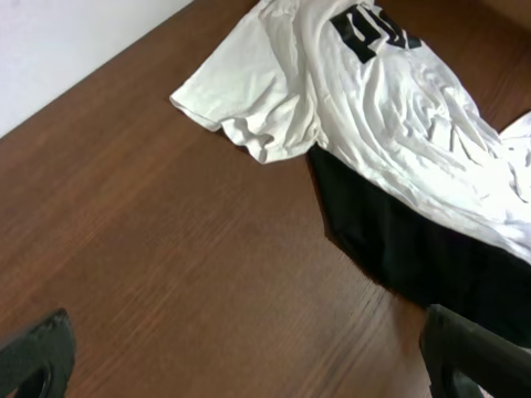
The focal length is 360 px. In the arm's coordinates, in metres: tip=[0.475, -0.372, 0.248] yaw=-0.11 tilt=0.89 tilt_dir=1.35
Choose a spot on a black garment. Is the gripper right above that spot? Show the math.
Black garment: pixel (434, 264)
Going straight down, the gripper lands at: (209, 352)
Error right in the image ~ 0.225 m
Error up in the image ~ 0.085 m
Image right, in the arm's axes = (cos(yaw), sin(yaw)) = (cos(-0.11), sin(-0.11)) = (0.994, -0.110)
Image up, in the arm's axes = (-sin(yaw), cos(yaw)) = (0.110, 0.994)
Move = error right * image right + error up * image up = 0.225 * (0.994, -0.110) + 0.085 * (0.110, 0.994) = (0.233, 0.060) m
Goal = tip + move = (0.475, -0.372) + (0.233, 0.060) = (0.708, -0.312) m
Distance to move = sqrt(0.233**2 + 0.060**2) = 0.241 m
Lined up (within 0.02 m)? 0.241 >= 0.02, so no
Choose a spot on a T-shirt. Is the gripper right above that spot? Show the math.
T-shirt: pixel (319, 76)
Going straight down, the gripper lands at: (209, 352)
Error right in the image ~ 0.115 m
Error up in the image ~ 0.312 m
Image right, in the arm's axes = (cos(yaw), sin(yaw)) = (cos(-0.11), sin(-0.11)) = (0.994, -0.110)
Image up, in the arm's axes = (-sin(yaw), cos(yaw)) = (0.110, 0.994)
Move = error right * image right + error up * image up = 0.115 * (0.994, -0.110) + 0.312 * (0.110, 0.994) = (0.149, 0.297) m
Goal = tip + move = (0.475, -0.372) + (0.149, 0.297) = (0.624, -0.075) m
Distance to move = sqrt(0.149**2 + 0.297**2) = 0.332 m
Lined up (within 0.02 m)? 0.332 >= 0.02, so no
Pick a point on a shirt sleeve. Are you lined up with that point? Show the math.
Shirt sleeve: pixel (238, 97)
Going straight down, the gripper lands at: (209, 352)
Error right in the image ~ 0.019 m
Error up in the image ~ 0.285 m
Image right, in the arm's axes = (cos(yaw), sin(yaw)) = (cos(-0.11), sin(-0.11)) = (0.994, -0.110)
Image up, in the arm's axes = (-sin(yaw), cos(yaw)) = (0.110, 0.994)
Move = error right * image right + error up * image up = 0.019 * (0.994, -0.110) + 0.285 * (0.110, 0.994) = (0.050, 0.281) m
Goal = tip + move = (0.475, -0.372) + (0.050, 0.281) = (0.525, -0.091) m
Distance to move = sqrt(0.050**2 + 0.281**2) = 0.285 m
Lined up (within 0.02 m)? 0.285 >= 0.02, so no
